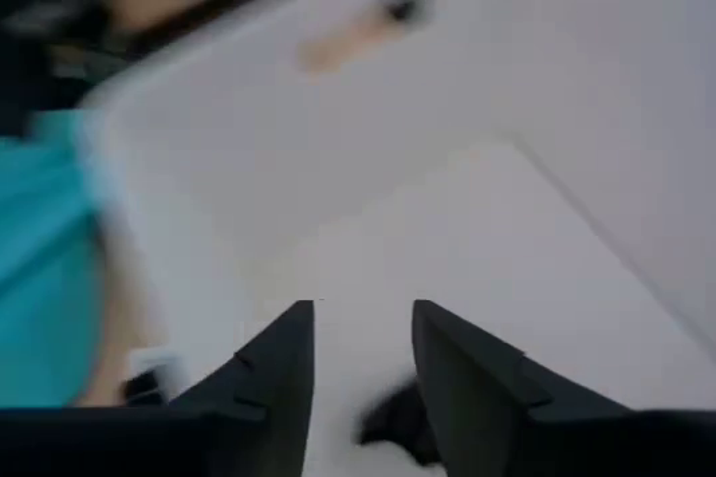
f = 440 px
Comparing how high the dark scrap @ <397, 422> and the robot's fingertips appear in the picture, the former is lower.
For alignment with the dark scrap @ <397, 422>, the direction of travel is right.
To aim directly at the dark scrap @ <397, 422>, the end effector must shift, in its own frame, down.
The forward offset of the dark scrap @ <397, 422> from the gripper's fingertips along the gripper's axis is 14.8 cm.
